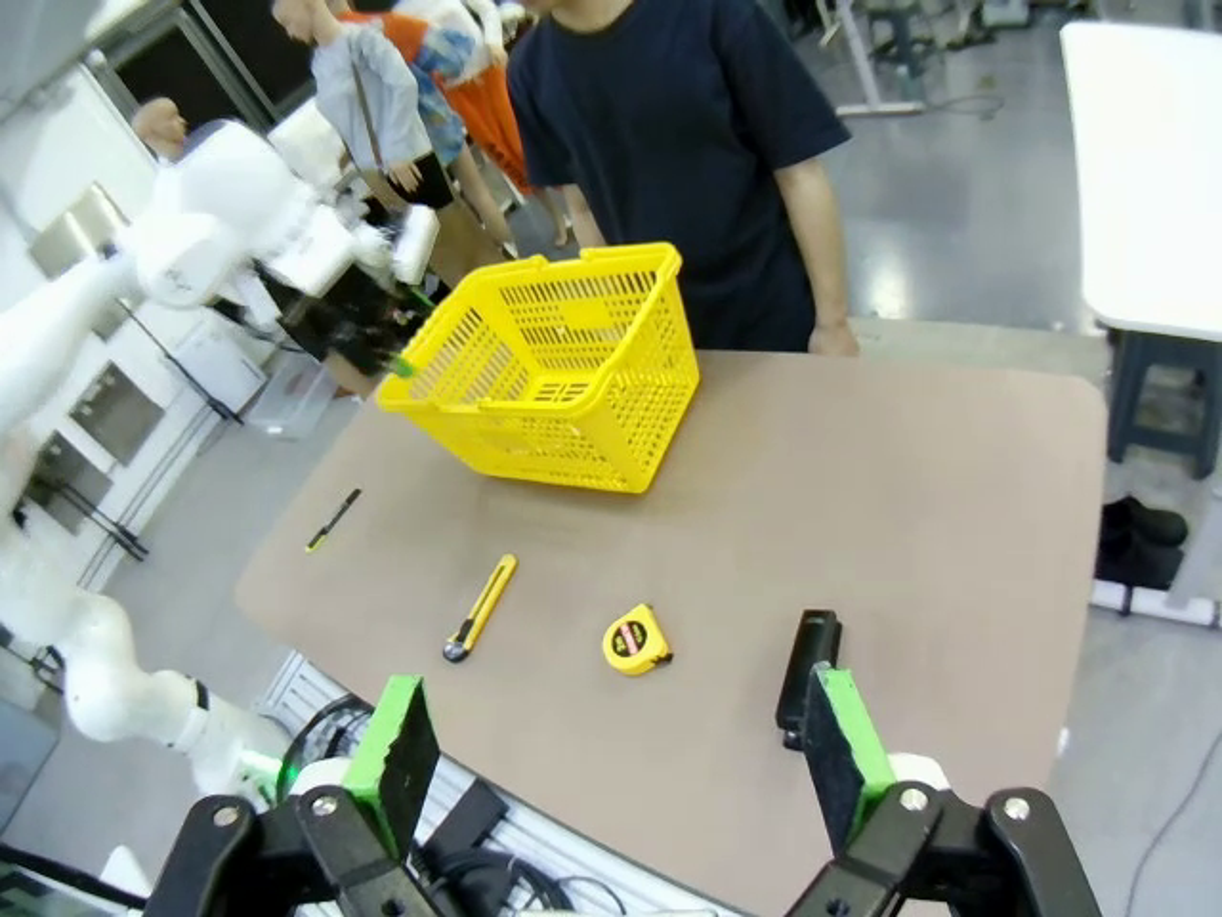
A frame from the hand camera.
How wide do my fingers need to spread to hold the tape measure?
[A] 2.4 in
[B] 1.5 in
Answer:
[A]
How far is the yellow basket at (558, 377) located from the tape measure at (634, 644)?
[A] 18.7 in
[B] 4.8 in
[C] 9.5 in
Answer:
[A]
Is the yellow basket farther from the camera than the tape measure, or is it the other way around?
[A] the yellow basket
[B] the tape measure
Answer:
[A]
